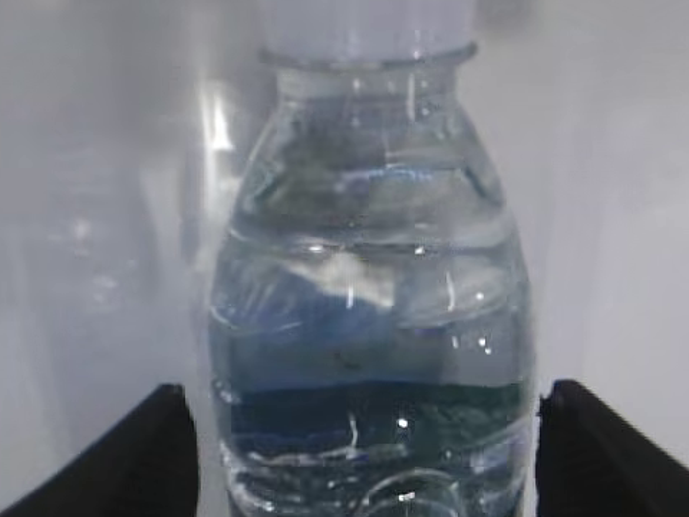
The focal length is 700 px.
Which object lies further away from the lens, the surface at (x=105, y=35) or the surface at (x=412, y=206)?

The surface at (x=412, y=206).

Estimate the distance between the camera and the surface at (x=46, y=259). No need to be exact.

0.15 m.

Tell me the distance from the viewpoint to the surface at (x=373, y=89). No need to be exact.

0.14 m.

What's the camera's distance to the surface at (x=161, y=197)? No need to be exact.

0.15 m.

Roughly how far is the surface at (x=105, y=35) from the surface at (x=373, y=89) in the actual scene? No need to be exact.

0.05 m.

